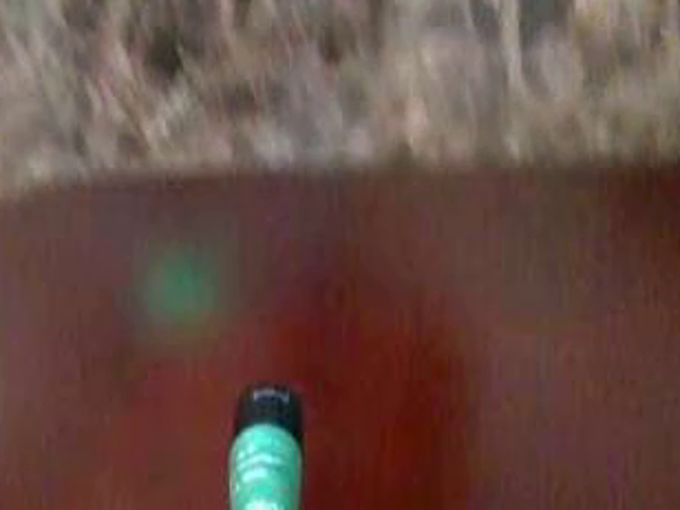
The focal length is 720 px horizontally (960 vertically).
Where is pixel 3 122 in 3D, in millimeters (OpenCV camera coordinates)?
(-173, -52, 354)

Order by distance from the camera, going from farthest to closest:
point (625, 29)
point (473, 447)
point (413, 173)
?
point (473, 447) > point (413, 173) > point (625, 29)

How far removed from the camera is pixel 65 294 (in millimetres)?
453

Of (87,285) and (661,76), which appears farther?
(87,285)

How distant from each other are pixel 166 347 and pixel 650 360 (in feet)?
0.964

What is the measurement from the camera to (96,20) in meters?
0.348

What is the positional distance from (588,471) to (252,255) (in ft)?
0.789

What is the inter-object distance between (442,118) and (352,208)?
0.247 ft

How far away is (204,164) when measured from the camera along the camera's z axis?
1.242 feet

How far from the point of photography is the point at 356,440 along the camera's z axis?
48.5 cm

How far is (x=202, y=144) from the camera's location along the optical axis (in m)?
0.374

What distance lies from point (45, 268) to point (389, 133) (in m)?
0.232

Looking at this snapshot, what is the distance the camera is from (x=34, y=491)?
0.520 meters

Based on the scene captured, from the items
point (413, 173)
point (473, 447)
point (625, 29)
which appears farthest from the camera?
point (473, 447)

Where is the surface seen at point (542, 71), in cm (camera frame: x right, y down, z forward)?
(9.0, -6.2, 36.0)

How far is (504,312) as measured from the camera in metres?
0.444

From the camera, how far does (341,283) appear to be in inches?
17.38

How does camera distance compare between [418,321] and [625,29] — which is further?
[418,321]

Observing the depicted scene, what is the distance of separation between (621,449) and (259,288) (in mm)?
239

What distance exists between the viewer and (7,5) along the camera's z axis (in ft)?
1.100

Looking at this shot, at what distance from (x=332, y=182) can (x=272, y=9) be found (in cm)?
9.1

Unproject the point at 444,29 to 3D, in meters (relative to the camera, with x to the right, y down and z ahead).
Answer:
(0.046, -0.077, 0.354)
